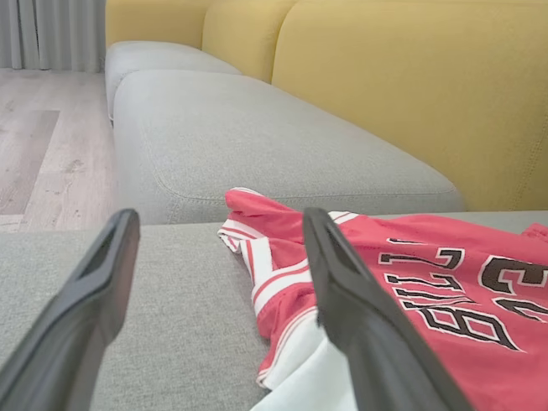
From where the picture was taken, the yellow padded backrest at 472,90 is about 31 inches away.
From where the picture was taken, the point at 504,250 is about 14 inches away.
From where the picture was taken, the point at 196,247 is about 15 inches away.
